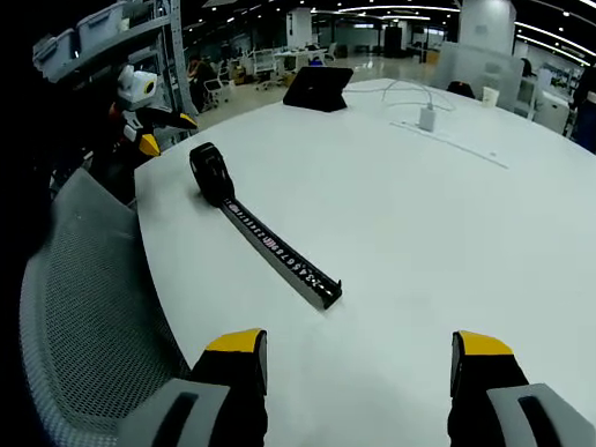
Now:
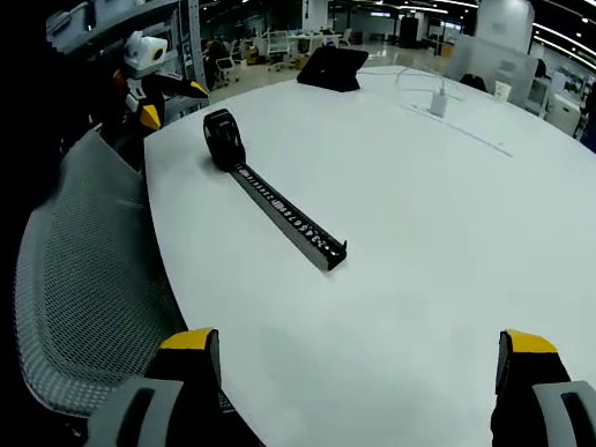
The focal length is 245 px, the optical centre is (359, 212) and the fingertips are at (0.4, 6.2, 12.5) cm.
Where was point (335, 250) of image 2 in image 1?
[330, 289]
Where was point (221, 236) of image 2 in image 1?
[215, 277]
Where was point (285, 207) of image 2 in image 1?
[277, 244]
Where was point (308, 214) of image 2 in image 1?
[300, 252]
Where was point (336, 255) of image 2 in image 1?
[331, 294]
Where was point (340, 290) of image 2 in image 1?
[338, 327]
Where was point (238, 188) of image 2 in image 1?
[229, 225]
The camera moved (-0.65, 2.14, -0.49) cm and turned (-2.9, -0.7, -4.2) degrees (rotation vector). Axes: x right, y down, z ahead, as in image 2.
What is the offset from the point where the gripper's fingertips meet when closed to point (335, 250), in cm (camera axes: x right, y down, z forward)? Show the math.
Match in image 1: (330, 289)
Lens distortion: too large to triangulate
Depth ≈ 22.3 cm
Right of the camera = (x − centre x) × depth ÷ focal length = (335 − 359) × 22.3 ÷ 245 = -2.2 cm
Down from the camera = (y − centre y) × depth ÷ focal length = (250 − 212) × 22.3 ÷ 245 = 3.5 cm
From the fingertips = (right, down, depth) − fingertips = (-2.2, 3.5, 22.3) − (0.4, 6.2, 12.5) = (-2.6, -2.7, 9.8) cm
Would the fingertips close on that exact spot? no
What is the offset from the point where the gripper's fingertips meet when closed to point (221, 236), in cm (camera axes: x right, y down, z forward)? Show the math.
Match in image 1: (215, 277)
Lens distortion: too large to triangulate
Depth ≈ 23.8 cm
Right of the camera ≈ -15.2 cm
Down from the camera ≈ 2.6 cm
From the fingertips = (right, down, depth) − fingertips = (-15.2, 2.6, 23.8) − (0.4, 6.2, 12.5) = (-15.6, -3.6, 11.3) cm
Would the fingertips close on that exact spot? no
